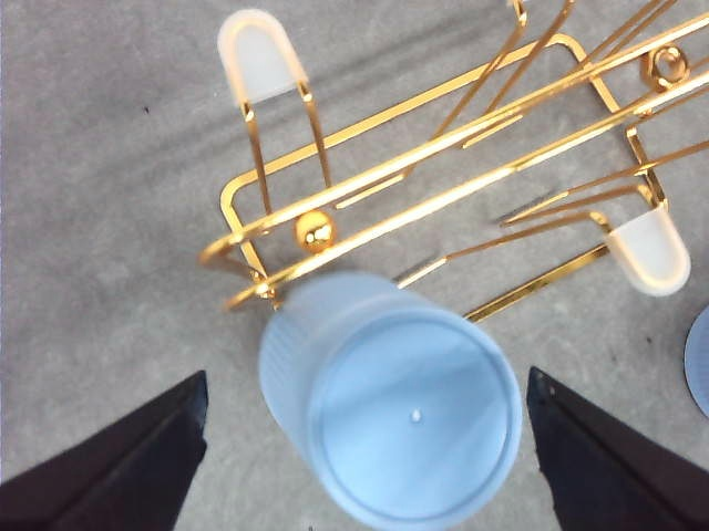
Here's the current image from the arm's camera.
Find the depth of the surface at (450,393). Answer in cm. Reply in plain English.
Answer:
In camera coordinates, the surface at (450,393) has a depth of 15.3 cm.
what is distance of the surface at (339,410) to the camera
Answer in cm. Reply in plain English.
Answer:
From where the picture was taken, the surface at (339,410) is about 14.7 cm away.
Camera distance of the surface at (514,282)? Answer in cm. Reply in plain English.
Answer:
The distance from the camera to the surface at (514,282) is 28.8 cm.
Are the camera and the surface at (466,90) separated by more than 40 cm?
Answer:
No
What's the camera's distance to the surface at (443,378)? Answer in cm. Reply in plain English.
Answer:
The surface at (443,378) is at a depth of 15.3 cm.
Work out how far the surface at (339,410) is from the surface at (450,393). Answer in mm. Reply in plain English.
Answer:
The surface at (450,393) lies at a distance from the surface at (339,410) of about 34 mm.
